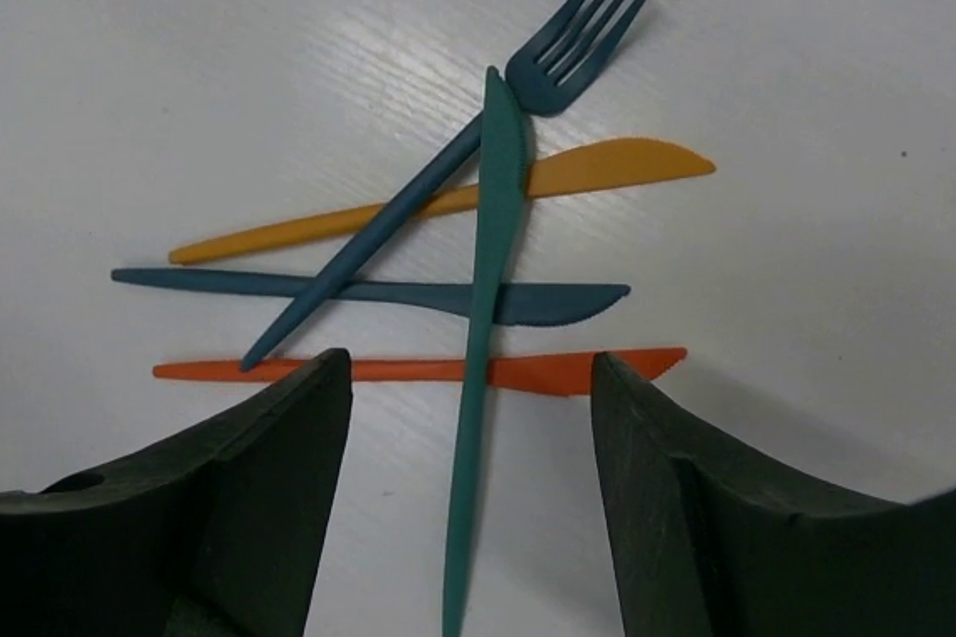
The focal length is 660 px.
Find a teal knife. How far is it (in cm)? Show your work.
Position in the image: (503, 152)
Endpoints: (464, 609), (509, 89)
Apparent size = √((509 − 464)² + (609 − 89)²) = 522 px
Actual size ≈ 17.0 cm
Depth = focal length × actual size ÷ apparent size = 660 × 17.0 ÷ 522 = 21.5 cm
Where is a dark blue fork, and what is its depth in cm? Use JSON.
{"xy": [563, 59], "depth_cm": 20.0}
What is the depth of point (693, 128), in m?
0.192
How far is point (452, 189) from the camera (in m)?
0.210
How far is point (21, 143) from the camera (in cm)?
25.7
